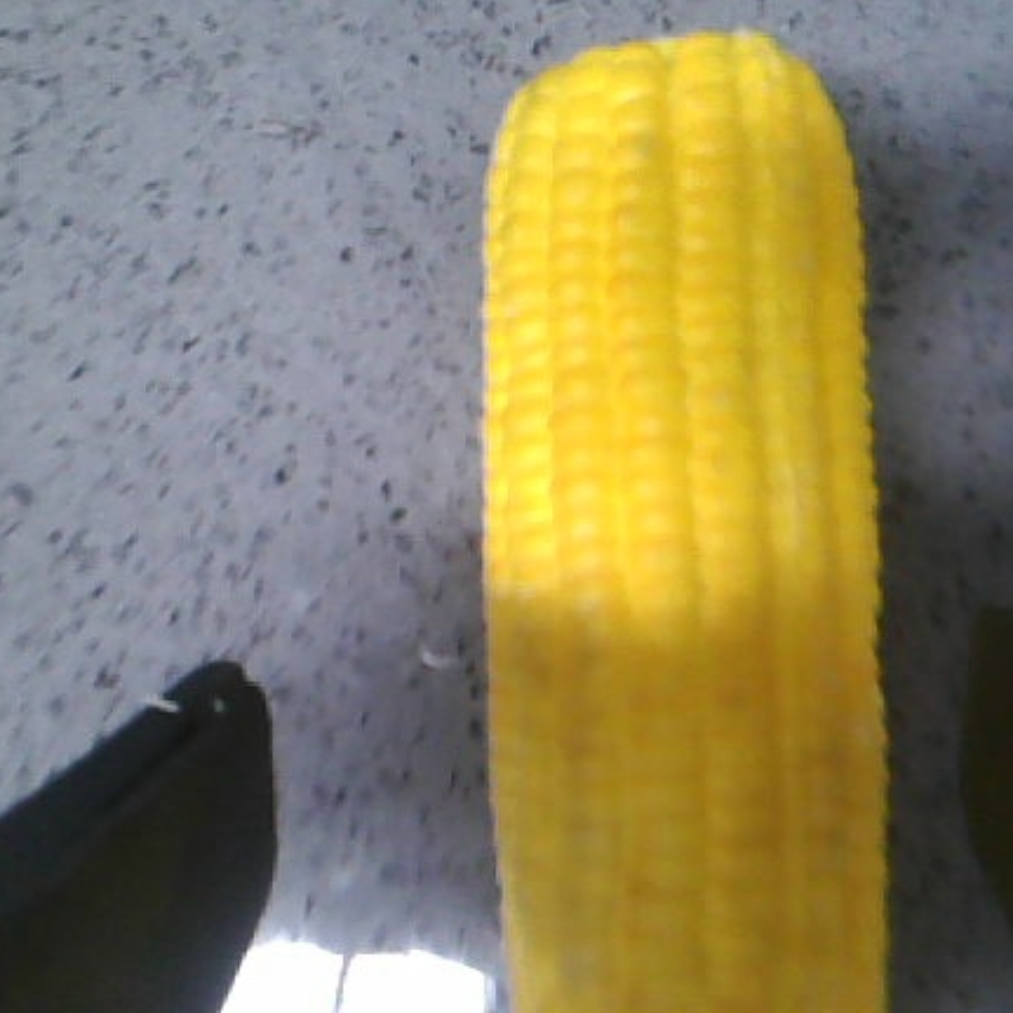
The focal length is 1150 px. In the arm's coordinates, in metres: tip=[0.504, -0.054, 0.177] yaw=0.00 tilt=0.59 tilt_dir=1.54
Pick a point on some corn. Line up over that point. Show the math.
Corn: pixel (685, 522)
Where the gripper would land: (631, 735)
Gap right in the image ~ 0.007 m
Gap up in the image ~ 0.023 m
Image right, in the arm's axes = (cos(yaw), sin(yaw)) = (cos(0.00), sin(0.00)) = (1.000, 0.000)
Image up, in the arm's axes = (-sin(yaw), cos(yaw)) = (0.000, 1.000)
Move = gap right * image right + gap up * image up = 0.007 * (1.000, 0.000) + 0.023 * (0.000, 1.000) = (0.007, 0.023) m
Goal = tip + move = (0.504, -0.054) + (0.007, 0.023) = (0.511, -0.031) m
Length of the move = sqrt(0.007**2 + 0.023**2) = 0.024 m
Lined up before the move (within 0.02 m)? 0.024 >= 0.02, so no
